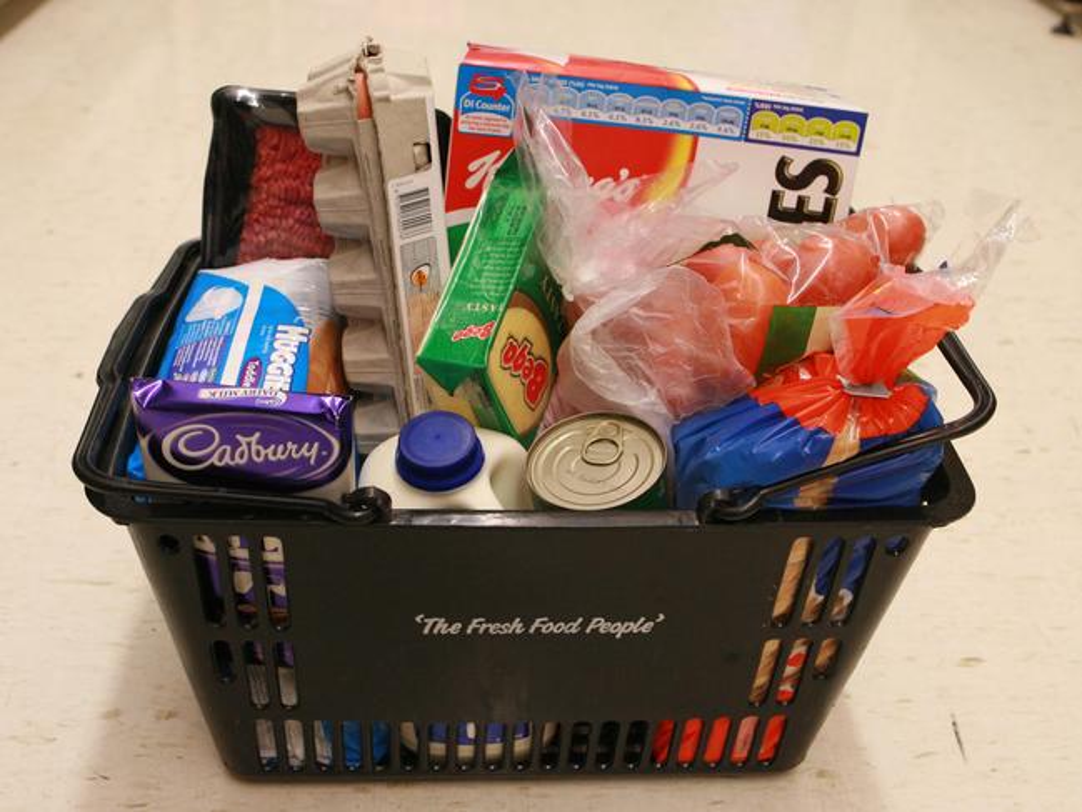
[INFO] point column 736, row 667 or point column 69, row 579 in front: point column 736, row 667
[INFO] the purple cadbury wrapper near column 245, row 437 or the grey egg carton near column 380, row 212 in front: the purple cadbury wrapper
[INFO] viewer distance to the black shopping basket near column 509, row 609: 0.867 metres
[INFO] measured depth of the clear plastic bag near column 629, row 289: 0.921 metres
